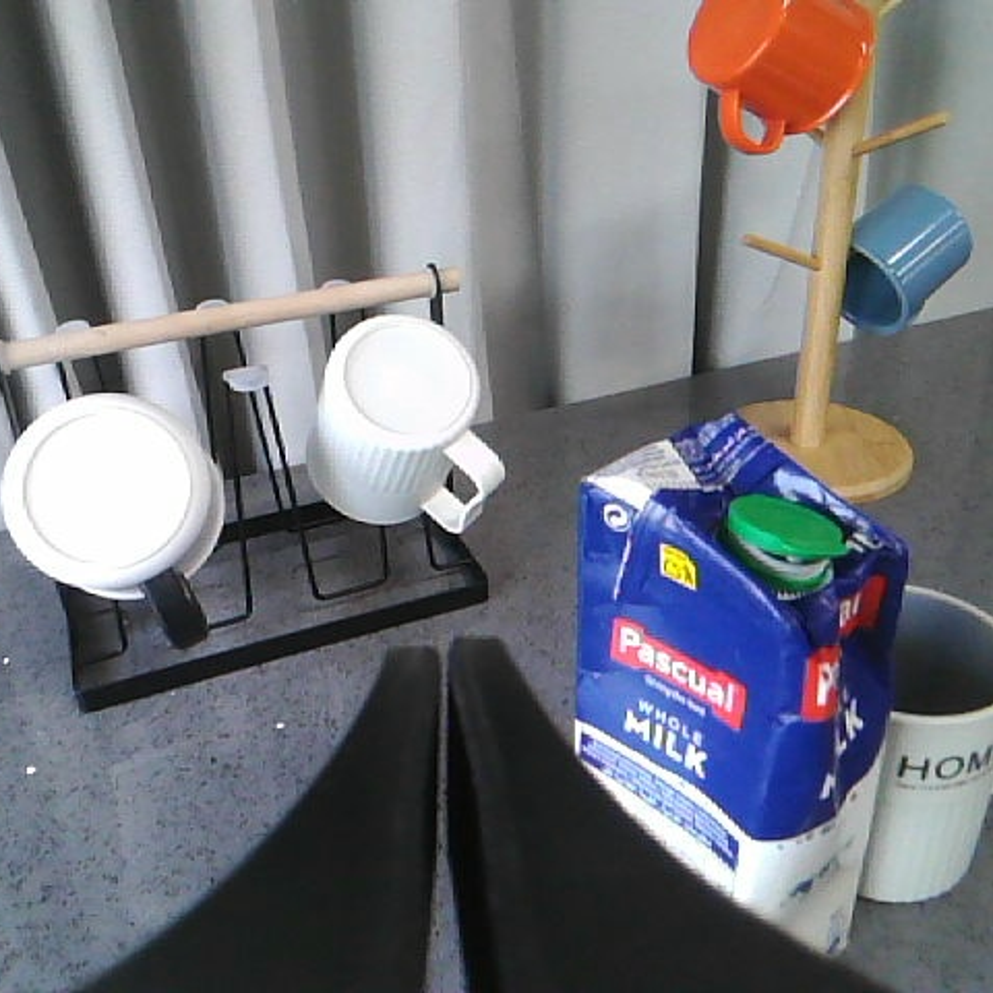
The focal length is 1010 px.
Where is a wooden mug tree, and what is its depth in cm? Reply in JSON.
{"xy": [853, 449], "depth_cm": 68.0}
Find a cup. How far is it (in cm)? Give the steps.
Location: (973, 677)
Edge pixels: (927, 897), (984, 613)
Apparent size = sqrt((984 - 927)^2 + (897 - 613)^2) = 290 px
Actual size ≈ 10.9 cm
Distance = focal length * actual size / apparent size = 1010 * 10.9 / 290 = 38.0 cm
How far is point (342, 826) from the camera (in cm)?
7.6
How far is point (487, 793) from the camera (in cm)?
8.1
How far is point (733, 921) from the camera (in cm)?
6.5
